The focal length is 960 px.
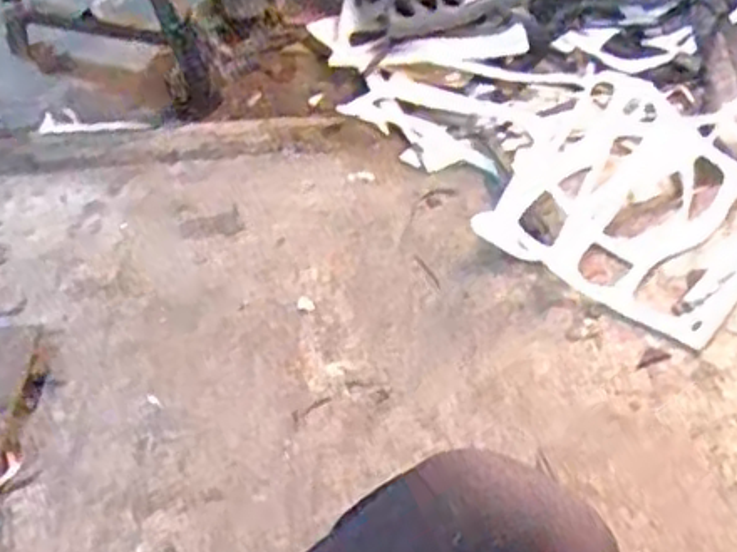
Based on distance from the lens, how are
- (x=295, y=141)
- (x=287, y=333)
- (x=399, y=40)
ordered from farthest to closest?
(x=399, y=40) > (x=295, y=141) > (x=287, y=333)

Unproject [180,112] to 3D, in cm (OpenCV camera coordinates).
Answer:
(-25.2, -21.9, 128.5)

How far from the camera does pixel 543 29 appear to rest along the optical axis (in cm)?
126.6

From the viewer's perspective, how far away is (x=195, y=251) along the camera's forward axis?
3.454ft

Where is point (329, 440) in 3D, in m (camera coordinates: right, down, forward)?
(-0.035, 0.149, 0.864)

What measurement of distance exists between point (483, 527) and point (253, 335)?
1.916ft

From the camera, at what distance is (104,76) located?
4.268 feet

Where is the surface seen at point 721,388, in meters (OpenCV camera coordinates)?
(0.320, 0.102, 0.858)

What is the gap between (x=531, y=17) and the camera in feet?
4.20

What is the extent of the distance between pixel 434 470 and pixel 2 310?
692 millimetres

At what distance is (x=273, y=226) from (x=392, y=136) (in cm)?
19.1

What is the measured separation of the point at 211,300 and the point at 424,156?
0.30 meters

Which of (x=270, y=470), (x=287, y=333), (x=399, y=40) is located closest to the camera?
(x=270, y=470)

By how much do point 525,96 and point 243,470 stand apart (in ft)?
2.02

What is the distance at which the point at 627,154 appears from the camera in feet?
3.47

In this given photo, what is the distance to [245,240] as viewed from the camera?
3.514ft

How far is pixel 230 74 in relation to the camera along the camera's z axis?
4.238 feet

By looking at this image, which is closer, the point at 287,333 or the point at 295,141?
the point at 287,333

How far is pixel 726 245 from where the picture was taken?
3.198 ft

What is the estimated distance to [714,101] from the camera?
3.670 feet

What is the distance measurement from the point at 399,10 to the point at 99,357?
699 mm

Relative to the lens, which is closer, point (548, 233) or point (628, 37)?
point (548, 233)

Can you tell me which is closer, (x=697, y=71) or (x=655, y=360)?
(x=655, y=360)
